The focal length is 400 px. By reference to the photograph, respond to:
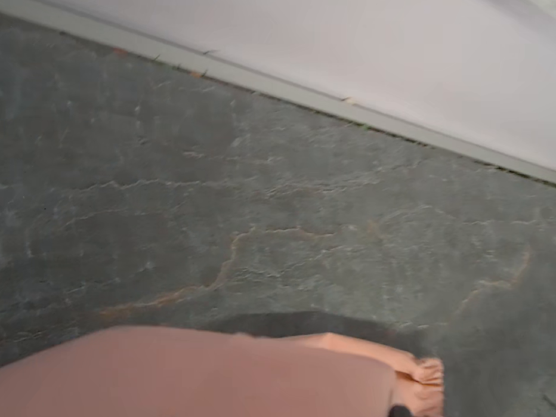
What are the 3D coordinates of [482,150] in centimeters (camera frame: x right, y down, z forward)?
(28.7, -7.7, 51.4)

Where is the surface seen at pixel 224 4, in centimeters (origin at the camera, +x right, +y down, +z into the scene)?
(-4.1, -16.0, 35.7)

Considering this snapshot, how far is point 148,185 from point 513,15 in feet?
1.13

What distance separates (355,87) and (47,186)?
28.9 cm

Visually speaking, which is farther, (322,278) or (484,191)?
(484,191)

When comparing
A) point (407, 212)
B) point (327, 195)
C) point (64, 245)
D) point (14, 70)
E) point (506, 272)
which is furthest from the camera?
point (506, 272)

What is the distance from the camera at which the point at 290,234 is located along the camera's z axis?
367 millimetres

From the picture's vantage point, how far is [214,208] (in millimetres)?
352

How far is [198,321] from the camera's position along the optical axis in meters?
0.32

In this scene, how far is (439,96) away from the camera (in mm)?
443

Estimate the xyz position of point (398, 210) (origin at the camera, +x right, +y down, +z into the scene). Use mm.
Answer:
(132, 2, 419)

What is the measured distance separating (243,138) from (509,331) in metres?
0.36

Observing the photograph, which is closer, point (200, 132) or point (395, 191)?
point (200, 132)

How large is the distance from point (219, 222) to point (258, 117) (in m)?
0.10

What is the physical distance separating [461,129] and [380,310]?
273mm

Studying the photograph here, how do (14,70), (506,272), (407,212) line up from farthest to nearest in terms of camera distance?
(506,272)
(407,212)
(14,70)

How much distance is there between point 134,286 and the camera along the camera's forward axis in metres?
0.32

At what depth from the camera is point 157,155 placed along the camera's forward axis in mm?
349

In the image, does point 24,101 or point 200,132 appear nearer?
point 24,101

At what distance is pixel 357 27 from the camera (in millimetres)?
364

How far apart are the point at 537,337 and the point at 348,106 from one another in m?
0.35

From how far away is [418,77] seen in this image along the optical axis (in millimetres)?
419

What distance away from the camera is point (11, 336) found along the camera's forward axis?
28.6 cm
